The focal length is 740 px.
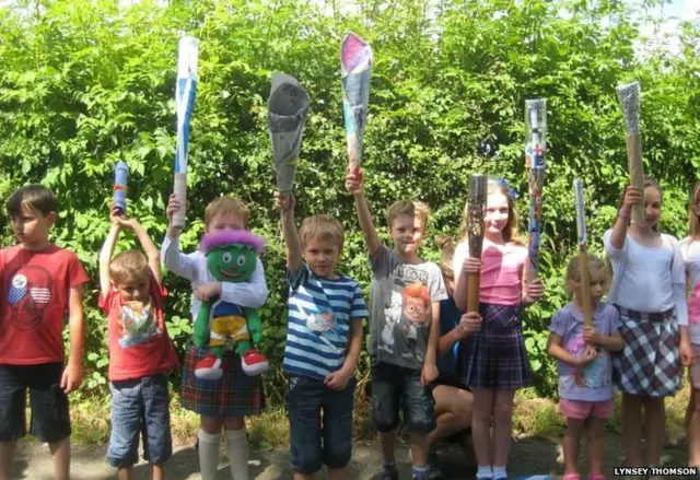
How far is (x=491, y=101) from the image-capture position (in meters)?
5.78

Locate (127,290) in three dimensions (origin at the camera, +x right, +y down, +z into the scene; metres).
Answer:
(-1.06, 0.24, 3.54)

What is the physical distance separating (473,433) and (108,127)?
9.93 feet

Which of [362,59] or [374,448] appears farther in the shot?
[374,448]

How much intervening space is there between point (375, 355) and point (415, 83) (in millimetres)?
2634

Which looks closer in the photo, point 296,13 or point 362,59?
point 362,59

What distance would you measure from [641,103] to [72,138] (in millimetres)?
4374

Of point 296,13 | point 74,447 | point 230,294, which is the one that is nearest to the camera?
point 230,294

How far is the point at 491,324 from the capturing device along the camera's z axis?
12.5 ft

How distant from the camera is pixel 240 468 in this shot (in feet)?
11.8

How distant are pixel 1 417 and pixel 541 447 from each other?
311 centimetres

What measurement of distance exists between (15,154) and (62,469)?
243cm

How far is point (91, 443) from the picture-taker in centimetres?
455

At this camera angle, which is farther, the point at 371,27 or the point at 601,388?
the point at 371,27

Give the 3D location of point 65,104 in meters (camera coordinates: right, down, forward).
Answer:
(-1.96, -0.93, 5.09)

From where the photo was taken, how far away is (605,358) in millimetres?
3803

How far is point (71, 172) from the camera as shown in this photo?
4.98 meters

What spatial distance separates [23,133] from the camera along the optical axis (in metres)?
5.10

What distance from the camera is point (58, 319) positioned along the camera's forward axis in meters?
3.55

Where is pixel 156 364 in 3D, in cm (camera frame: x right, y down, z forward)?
(-93, 60, 356)

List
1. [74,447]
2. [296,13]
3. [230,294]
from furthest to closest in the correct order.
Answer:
[296,13], [74,447], [230,294]

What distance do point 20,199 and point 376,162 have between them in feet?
8.68

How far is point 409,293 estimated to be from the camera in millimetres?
3725
